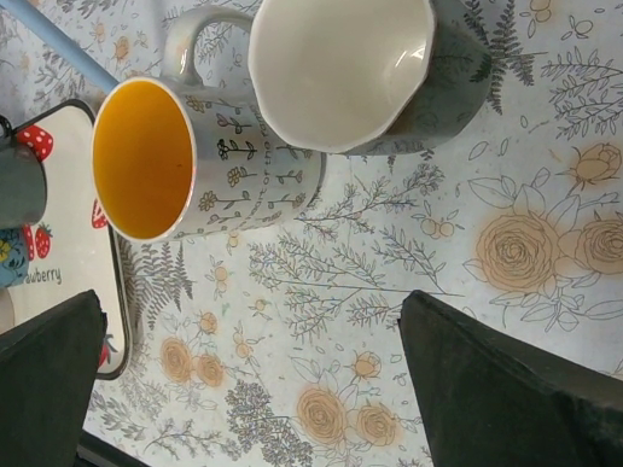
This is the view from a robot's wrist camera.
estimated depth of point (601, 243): 26.4 cm
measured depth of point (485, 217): 29.1 cm
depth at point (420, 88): 19.1 cm
